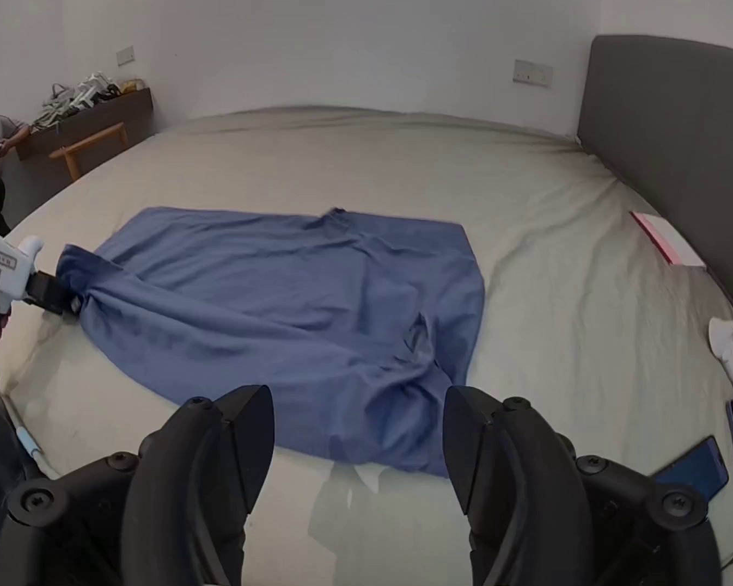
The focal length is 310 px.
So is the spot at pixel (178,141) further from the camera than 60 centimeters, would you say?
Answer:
yes
